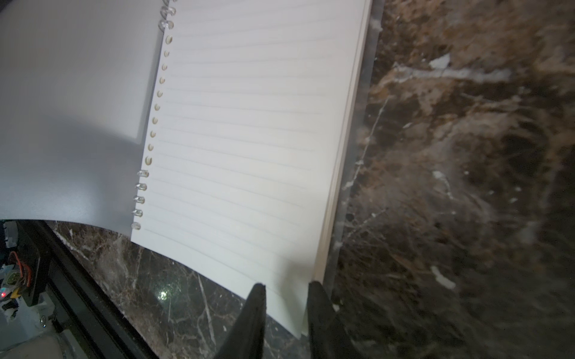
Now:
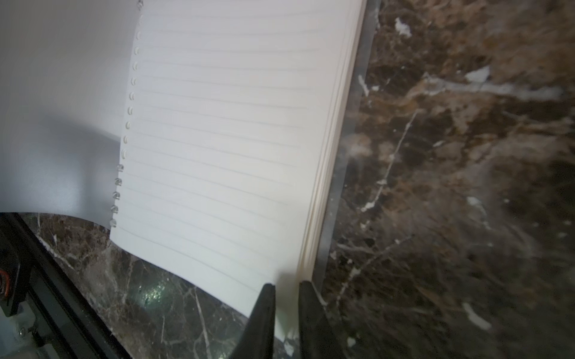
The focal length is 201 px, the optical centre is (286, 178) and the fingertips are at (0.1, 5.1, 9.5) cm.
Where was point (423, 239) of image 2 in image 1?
[395, 211]
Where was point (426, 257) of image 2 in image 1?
[399, 227]
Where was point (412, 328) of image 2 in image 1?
[388, 291]
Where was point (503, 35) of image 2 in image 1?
[461, 26]
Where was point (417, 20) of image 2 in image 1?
[387, 15]
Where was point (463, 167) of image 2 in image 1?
[428, 145]
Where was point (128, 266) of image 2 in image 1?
[137, 253]
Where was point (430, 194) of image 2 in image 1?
[401, 170]
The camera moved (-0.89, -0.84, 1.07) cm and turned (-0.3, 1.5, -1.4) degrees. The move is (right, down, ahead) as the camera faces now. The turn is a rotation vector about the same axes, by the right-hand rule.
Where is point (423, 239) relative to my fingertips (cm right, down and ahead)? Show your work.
Same point in image 1: (395, 211)
Lens distortion: small
Without the rotation = (395, 211) rotated by (0.3, -1.5, 1.4) degrees = (387, 212)
Parallax in x = 387 - 423 = -36 px
Pixels from centre = 387 - 286 = 101 px
Depth = (focal length · move right - pixels from centre · move ahead) / parallax = (201 · (-0.89) - 101 · 1.07) / (-36) = (-178.89 - 108.07) / (-36) = -286.96 / (-36) = 8.0 cm
Right of the camera = (x - centre x) · depth / focal length = (423 - 286) · 8.0 / 201 = 5.5 cm
Down from the camera = (y - centre y) · depth / focal length = (239 - 178) · 8.0 / 201 = 2.4 cm
From the fingertips = (right, down, depth) - fingertips = (5.5, 2.4, 8.0) - (0.1, 5.1, 9.5) = (5.4, -2.7, -1.5) cm
Between the fingers? no
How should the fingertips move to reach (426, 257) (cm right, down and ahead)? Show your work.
Same point in image 1: (399, 227)
Lens distortion: small
Without the rotation = (399, 227) rotated by (0.3, -1.5, 1.4) degrees = (391, 228)
Parallax in x = 391 - 426 = -35 px
Pixels from centre = 391 - 286 = 105 px
Depth = (focal length · move right - pixels from centre · move ahead) / parallax = (201 · (-0.89) - 105 · 1.07) / (-35) = (-178.89 - 112.35) / (-35) = -291.24 / (-35) = 8.3 cm
Right of the camera ≈ 5.8 cm
Down from the camera ≈ 3.0 cm
From the fingertips = (right, down, depth) - fingertips = (5.8, 3.0, 8.3) - (0.1, 5.1, 9.5) = (5.7, -2.1, -1.2) cm
Between the fingers? no
